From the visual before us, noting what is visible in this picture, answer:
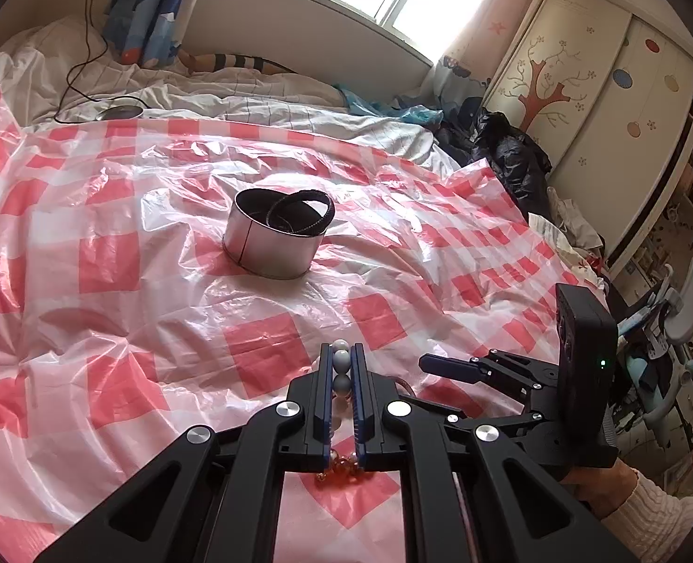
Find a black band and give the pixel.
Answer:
(298,211)

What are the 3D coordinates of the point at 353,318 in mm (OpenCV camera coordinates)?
(7, 34, 261)

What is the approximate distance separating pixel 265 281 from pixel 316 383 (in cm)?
17.4

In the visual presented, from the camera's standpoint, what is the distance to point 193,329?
0.183m

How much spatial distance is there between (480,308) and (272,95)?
0.803m

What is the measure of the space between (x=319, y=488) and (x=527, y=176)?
1.097 m

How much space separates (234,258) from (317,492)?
209 millimetres

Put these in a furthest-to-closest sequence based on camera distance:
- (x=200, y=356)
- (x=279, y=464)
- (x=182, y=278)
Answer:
(x=182, y=278)
(x=200, y=356)
(x=279, y=464)

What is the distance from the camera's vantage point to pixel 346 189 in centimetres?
49.5

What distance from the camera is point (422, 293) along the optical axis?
32.8 cm

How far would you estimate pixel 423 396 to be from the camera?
22.9 cm

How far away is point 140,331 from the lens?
0.167m

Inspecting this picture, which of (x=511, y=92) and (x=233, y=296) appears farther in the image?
(x=511, y=92)

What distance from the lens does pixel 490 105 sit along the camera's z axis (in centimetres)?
145.7

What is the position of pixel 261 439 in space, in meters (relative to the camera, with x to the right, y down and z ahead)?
(-0.022, 0.041, 0.064)

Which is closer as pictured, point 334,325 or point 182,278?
point 182,278

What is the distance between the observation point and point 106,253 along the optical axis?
0.171 m

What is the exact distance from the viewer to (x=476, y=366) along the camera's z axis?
8.58 inches
